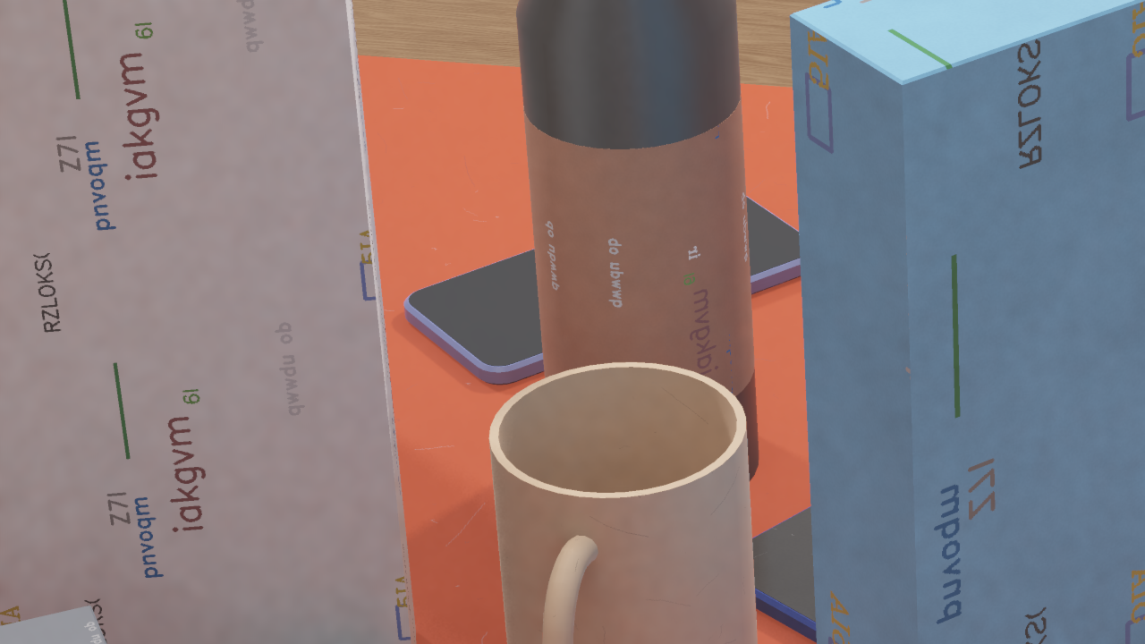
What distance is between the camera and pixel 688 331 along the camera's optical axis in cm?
147.4

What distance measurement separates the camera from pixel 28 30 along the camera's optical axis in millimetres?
1273

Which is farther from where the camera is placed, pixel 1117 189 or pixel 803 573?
pixel 803 573

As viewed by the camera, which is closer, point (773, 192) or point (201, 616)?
point (201, 616)

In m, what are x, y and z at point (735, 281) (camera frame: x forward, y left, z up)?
(1.481, -0.058, 0.014)

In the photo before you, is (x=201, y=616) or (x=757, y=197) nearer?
(x=201, y=616)

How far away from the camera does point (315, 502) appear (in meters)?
1.362

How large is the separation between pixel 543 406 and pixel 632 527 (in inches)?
3.03

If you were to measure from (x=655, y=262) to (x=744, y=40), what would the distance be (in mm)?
2459

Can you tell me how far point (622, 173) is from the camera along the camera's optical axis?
1.439 meters

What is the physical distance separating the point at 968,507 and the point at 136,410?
28.6 cm

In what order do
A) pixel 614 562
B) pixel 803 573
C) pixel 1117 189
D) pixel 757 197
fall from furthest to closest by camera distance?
pixel 757 197 → pixel 803 573 → pixel 614 562 → pixel 1117 189

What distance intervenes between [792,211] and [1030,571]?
0.481 m

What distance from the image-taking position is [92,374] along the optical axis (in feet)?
4.377

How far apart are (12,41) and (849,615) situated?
0.307 m

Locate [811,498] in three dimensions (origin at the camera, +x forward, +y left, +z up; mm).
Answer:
(1253, -71, -53)

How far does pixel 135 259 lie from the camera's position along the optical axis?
1.314 meters

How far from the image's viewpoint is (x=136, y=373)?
133.5cm

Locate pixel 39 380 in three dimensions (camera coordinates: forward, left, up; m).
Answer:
(1.334, 0.169, -0.019)

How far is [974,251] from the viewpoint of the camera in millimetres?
1172

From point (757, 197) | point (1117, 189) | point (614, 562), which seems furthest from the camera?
point (757, 197)

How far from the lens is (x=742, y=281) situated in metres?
1.487

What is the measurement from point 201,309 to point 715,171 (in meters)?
0.215
